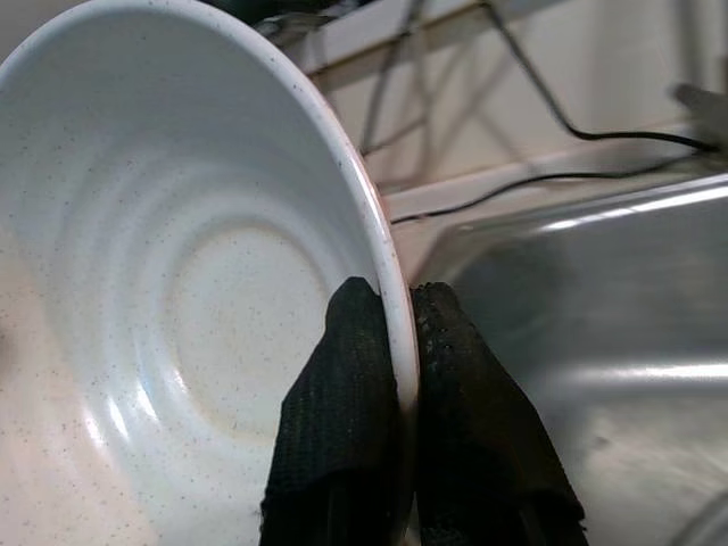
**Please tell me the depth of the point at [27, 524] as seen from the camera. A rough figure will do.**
approximately 14 centimetres

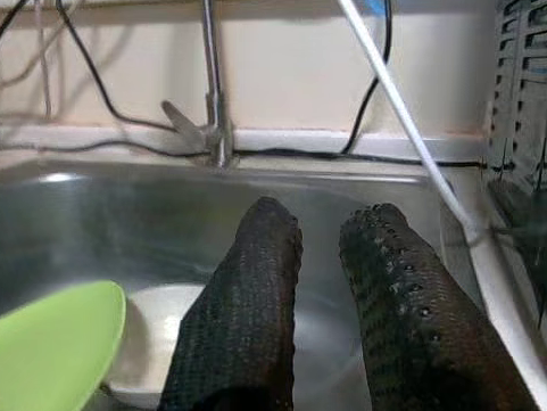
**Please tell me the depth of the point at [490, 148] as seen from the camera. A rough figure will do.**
approximately 37 centimetres

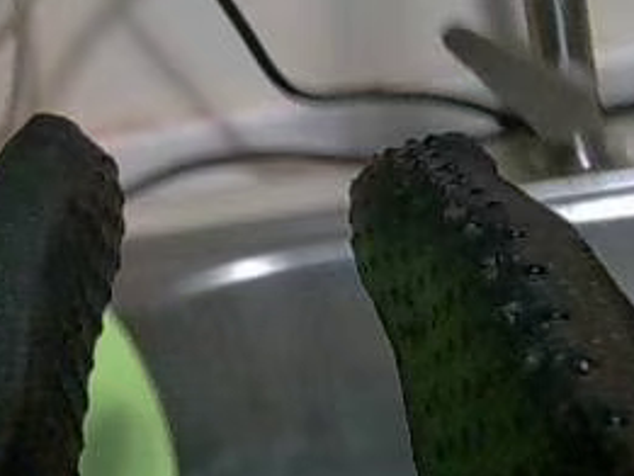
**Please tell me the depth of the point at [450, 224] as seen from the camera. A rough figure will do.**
approximately 9 centimetres

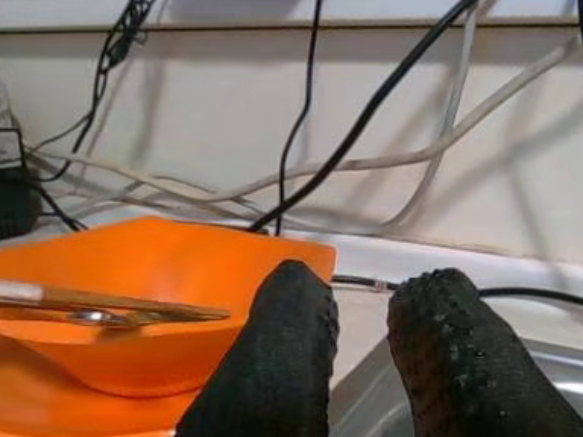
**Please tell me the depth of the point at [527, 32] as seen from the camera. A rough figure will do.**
approximately 42 centimetres

